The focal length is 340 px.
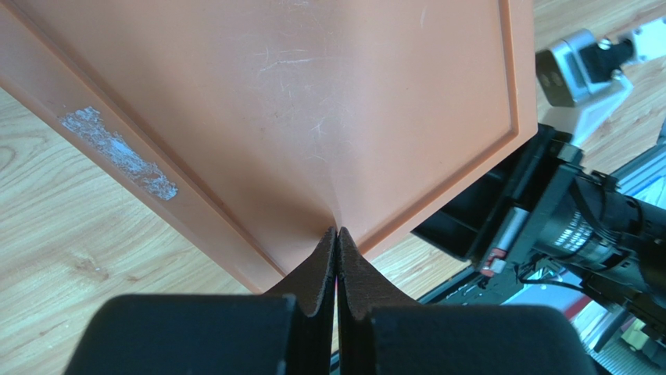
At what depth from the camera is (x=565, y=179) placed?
19.0 cm

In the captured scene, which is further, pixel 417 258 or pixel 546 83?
pixel 417 258

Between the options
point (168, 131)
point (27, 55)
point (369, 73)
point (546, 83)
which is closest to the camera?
point (27, 55)

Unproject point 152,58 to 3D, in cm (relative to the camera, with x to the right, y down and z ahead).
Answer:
(-4.9, -3.5, 8.8)

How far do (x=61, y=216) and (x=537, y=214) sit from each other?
31.0cm

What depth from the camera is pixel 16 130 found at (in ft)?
0.651

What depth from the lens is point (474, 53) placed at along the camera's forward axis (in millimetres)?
136

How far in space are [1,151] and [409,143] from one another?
9.40 inches

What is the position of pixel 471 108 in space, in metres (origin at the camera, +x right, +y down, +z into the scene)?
(0.060, -0.037, 0.151)

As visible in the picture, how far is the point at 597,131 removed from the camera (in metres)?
0.482

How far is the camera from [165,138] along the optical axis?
9.9 centimetres

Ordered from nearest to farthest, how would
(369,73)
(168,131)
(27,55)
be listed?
(27,55)
(168,131)
(369,73)

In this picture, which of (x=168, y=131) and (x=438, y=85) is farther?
(x=438, y=85)

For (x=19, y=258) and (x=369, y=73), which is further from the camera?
(x=19, y=258)

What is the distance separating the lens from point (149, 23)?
0.278ft

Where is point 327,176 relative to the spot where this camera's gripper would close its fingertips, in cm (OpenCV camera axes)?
(-0.3, -2.4, -1.6)

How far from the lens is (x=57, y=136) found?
8.22 inches

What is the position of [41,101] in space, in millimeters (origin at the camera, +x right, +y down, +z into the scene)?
(-71, -21, 80)

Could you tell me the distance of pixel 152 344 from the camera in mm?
31

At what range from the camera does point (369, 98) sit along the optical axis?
0.124 meters

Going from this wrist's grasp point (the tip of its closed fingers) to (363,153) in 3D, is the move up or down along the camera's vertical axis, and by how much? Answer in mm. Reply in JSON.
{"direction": "up", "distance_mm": 33}

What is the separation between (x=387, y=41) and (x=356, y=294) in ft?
0.282

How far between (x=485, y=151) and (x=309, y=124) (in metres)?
0.101

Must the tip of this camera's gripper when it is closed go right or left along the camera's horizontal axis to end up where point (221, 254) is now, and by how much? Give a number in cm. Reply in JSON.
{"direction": "left", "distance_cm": 4.2}

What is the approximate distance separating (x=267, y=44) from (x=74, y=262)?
249 mm

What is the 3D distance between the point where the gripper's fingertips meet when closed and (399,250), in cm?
27.6
